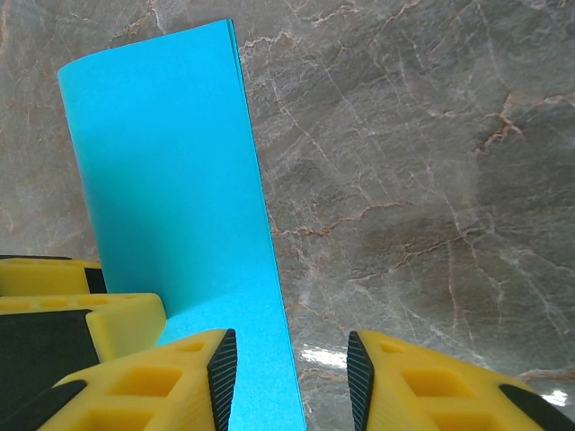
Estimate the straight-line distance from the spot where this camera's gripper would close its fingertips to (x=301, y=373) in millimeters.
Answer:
50

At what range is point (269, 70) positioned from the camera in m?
0.126

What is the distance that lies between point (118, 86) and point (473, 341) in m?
0.161

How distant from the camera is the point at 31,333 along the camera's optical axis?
10.2 centimetres

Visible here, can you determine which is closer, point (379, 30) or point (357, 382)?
point (357, 382)

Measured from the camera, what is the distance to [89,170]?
0.513 ft

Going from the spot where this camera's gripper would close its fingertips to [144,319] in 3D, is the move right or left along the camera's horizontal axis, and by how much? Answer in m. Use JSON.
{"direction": "left", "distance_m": 0.058}

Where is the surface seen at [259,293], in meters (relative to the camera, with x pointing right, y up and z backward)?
(-0.013, -0.032, -0.139)

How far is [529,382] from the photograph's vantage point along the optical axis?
94 mm

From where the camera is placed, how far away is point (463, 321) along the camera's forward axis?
10.1cm

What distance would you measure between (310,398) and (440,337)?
0.059m

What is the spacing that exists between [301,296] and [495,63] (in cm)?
9.4

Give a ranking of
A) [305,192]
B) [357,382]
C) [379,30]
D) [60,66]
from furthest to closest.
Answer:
[60,66], [305,192], [379,30], [357,382]

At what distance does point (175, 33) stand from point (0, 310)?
116mm

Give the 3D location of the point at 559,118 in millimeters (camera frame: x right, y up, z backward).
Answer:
(64, 23, -83)

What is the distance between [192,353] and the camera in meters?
0.076

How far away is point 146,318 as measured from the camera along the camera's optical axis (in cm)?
13.8

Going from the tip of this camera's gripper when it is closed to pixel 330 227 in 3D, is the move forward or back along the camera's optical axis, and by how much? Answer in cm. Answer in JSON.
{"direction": "forward", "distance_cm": 2.7}

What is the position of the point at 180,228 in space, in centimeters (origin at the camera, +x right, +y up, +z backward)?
(-4.7, -0.7, -14.8)

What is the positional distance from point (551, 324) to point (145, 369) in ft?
0.323

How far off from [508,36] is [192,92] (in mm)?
107

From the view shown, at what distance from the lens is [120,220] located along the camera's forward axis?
0.155 m

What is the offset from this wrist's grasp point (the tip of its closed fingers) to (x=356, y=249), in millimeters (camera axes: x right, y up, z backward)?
(21, 23, -23)

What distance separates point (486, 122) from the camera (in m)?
0.092

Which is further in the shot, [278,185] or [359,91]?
[278,185]

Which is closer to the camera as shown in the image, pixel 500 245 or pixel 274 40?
pixel 500 245

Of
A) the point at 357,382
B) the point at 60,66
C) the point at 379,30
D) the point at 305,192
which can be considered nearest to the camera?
the point at 357,382
